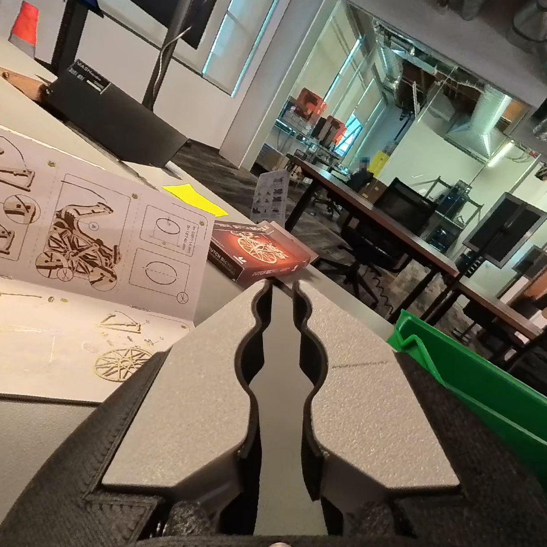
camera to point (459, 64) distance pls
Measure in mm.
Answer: 4450 mm
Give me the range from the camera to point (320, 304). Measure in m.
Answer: 0.115 m
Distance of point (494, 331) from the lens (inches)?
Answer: 75.4 in
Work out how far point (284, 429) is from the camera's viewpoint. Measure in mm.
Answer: 222 mm
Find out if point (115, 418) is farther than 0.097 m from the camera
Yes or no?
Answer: No
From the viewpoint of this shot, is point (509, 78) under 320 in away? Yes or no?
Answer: Yes
